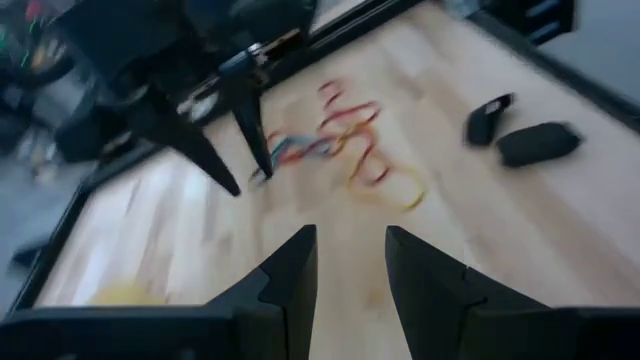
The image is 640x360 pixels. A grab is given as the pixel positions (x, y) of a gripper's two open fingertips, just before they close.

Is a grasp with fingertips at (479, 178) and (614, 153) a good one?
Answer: No

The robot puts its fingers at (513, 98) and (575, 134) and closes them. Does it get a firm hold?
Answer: No

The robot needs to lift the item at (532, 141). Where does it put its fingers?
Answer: [[512, 123], [561, 180]]

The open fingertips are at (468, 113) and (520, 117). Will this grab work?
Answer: Yes

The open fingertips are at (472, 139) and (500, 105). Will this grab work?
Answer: No

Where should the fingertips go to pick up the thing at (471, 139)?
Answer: [[463, 118], [513, 127]]

